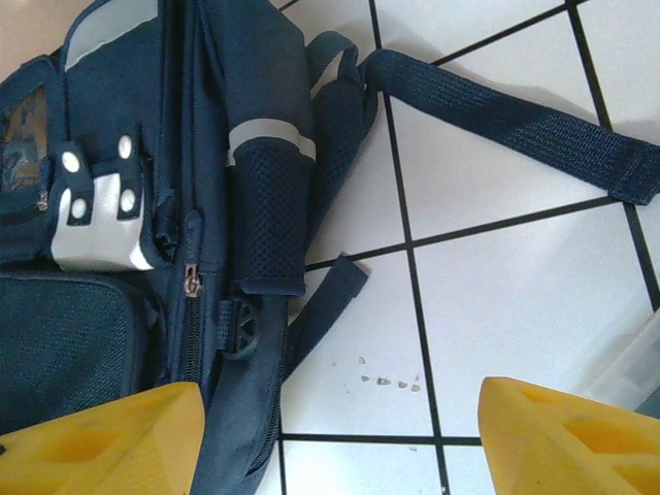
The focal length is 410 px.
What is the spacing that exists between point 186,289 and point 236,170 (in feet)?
0.23

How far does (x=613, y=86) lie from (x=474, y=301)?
11.6 centimetres

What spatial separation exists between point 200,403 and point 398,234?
0.16m

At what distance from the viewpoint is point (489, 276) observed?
0.20 m

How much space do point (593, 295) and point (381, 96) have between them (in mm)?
157

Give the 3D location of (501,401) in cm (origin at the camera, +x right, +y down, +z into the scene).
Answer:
(3.4, 3.0, 8.1)

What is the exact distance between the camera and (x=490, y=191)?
0.670ft

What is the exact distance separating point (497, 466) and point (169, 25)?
0.892 ft

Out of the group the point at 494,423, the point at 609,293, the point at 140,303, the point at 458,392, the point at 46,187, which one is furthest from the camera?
the point at 46,187

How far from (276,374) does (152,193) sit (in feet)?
0.42

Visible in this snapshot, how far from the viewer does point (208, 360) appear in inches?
8.39

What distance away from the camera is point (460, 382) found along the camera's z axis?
199mm

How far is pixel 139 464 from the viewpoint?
6.6cm

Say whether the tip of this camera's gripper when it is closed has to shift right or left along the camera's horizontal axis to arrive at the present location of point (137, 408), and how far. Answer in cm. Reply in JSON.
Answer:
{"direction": "left", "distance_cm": 3.8}

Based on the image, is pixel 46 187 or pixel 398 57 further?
pixel 46 187

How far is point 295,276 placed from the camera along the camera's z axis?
0.20 m

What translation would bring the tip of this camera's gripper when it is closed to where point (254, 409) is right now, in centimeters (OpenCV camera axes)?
(-4.0, 4.5, 11.0)

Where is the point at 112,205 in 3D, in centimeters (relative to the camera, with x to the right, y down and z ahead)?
(-14.0, -3.0, 26.1)

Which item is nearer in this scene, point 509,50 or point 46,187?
point 509,50

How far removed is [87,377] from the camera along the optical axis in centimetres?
22.9

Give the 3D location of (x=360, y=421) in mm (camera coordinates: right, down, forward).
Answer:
(17, 93, 223)

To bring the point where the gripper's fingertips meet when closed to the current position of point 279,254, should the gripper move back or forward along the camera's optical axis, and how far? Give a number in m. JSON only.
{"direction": "forward", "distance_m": 0.109}

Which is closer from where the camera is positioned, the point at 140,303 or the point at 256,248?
the point at 256,248

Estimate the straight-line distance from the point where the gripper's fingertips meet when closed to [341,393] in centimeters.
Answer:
14.6

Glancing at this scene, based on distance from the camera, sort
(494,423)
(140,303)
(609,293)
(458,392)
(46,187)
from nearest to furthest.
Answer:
1. (494,423)
2. (609,293)
3. (458,392)
4. (140,303)
5. (46,187)

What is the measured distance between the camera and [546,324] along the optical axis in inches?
7.20

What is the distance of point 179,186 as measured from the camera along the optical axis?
232 mm
